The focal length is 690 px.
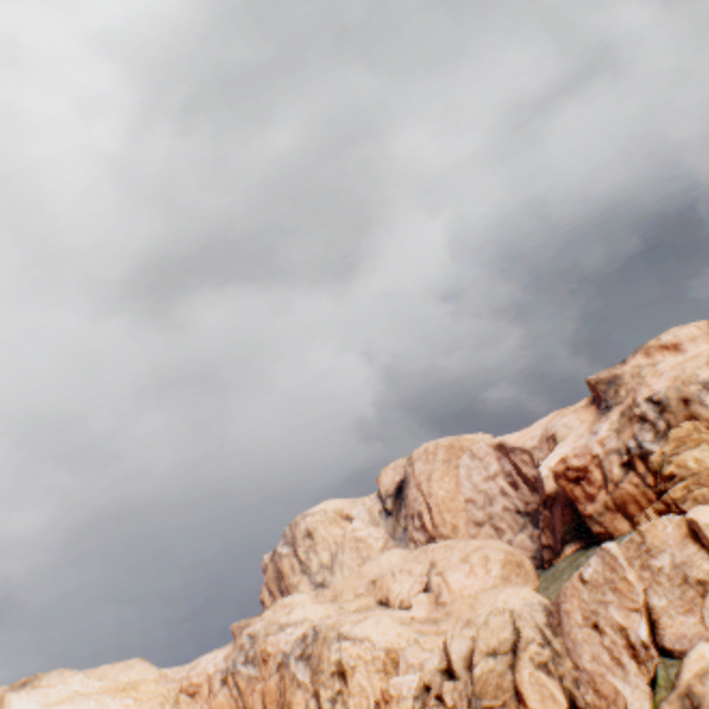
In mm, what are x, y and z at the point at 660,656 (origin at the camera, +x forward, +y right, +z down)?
(34965, 14881, 14350)

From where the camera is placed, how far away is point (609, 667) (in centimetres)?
3521

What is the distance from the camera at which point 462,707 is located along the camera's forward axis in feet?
123

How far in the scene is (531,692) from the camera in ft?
115

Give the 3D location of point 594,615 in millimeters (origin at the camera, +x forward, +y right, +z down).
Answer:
(36673, 12283, 13053)

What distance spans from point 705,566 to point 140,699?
52.9 m

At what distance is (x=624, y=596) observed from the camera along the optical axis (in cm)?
3564

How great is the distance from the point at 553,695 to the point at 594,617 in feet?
15.0

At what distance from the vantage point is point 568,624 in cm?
3768

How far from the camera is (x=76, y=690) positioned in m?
68.9

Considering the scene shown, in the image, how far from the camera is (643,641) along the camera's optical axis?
3408cm

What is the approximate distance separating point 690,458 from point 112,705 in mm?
54739

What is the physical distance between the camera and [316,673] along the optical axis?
81.8 metres

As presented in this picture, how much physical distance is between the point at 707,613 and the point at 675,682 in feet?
12.4

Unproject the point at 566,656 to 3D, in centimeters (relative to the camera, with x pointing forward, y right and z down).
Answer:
(3705, 1089, 1518)

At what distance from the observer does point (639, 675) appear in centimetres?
3429

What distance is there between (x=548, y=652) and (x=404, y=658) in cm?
4592
